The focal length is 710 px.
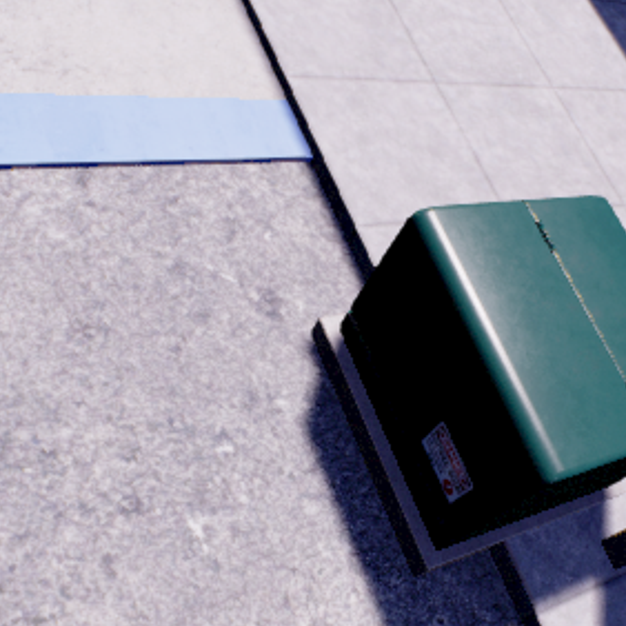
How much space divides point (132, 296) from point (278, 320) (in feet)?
2.62

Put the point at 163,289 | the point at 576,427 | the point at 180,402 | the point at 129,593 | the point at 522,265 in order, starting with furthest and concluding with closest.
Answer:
the point at 163,289 > the point at 180,402 > the point at 522,265 > the point at 129,593 > the point at 576,427

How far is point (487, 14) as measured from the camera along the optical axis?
6.47m

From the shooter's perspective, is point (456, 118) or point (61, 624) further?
point (456, 118)

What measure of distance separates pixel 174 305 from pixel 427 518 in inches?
69.4

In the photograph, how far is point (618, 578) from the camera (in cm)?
369

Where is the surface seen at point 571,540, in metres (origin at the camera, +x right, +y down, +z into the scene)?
(1.46, 1.28, 3.74)

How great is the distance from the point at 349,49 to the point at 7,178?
2.65 m

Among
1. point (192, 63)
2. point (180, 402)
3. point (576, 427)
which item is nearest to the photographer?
point (576, 427)

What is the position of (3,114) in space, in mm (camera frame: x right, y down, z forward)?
(-1662, -1035, 4241)

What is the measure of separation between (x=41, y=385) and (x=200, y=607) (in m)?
1.29

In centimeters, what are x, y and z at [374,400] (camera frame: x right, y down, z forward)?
(34, 49, 378)

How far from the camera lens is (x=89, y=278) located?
12.7 feet

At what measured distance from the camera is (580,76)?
6.48m

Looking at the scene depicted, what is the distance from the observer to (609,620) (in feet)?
11.6

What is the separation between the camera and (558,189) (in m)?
5.47

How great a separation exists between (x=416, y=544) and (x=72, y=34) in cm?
368

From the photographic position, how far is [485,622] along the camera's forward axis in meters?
3.45

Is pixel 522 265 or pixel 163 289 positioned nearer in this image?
pixel 522 265

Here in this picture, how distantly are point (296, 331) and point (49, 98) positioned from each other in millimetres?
1930

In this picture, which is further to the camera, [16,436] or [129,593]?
[16,436]

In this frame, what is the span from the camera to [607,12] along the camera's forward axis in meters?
7.34

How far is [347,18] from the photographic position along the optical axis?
5.69m
